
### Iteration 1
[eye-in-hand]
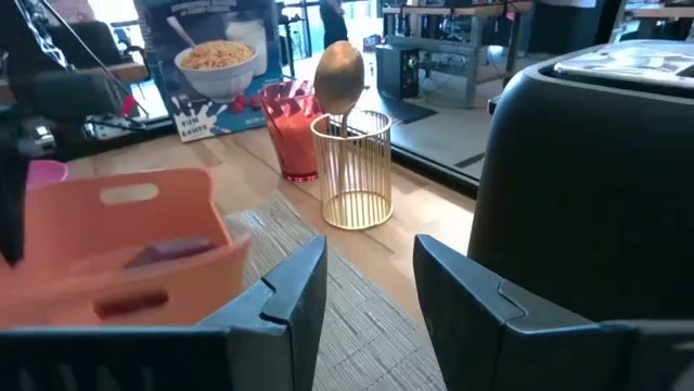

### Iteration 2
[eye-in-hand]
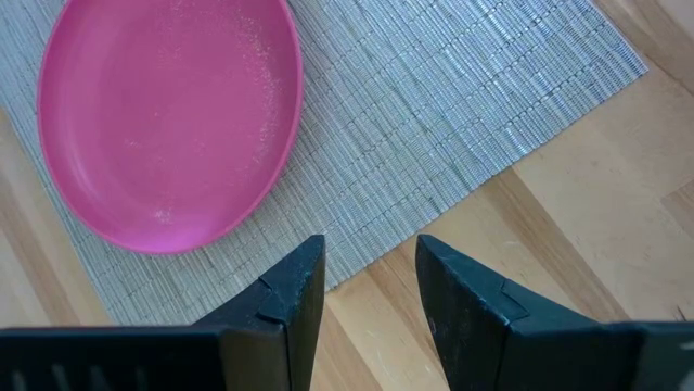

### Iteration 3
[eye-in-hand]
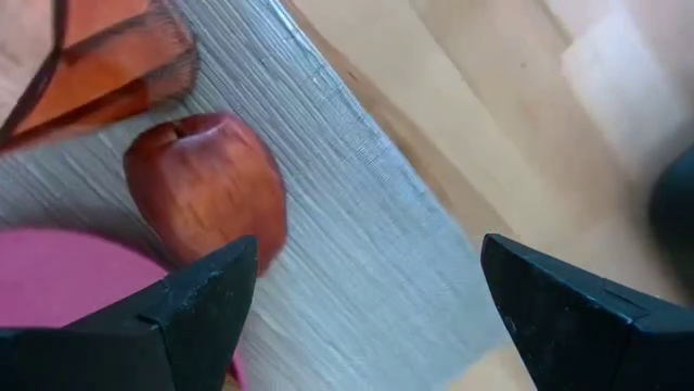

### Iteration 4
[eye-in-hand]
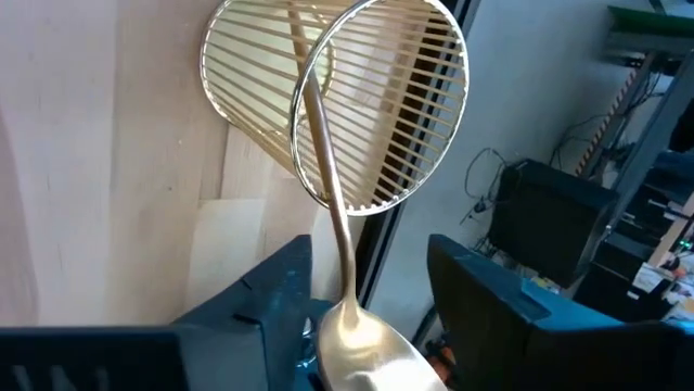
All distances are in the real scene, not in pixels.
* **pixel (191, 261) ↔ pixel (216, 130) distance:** 8.3 cm.
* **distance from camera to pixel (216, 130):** 19.2 cm.
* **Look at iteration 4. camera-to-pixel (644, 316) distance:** 239.7 cm.
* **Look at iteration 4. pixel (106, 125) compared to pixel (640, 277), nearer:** Pixel (106, 125).
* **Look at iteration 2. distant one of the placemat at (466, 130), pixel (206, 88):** Pixel (206, 88).
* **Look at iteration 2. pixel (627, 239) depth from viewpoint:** 17.1 cm.
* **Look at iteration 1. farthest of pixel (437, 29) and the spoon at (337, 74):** Pixel (437, 29).
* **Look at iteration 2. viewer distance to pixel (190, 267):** 23.8 cm.
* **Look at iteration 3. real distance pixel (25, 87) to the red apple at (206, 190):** 6.1 cm.
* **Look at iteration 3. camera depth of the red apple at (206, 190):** 13.4 cm.
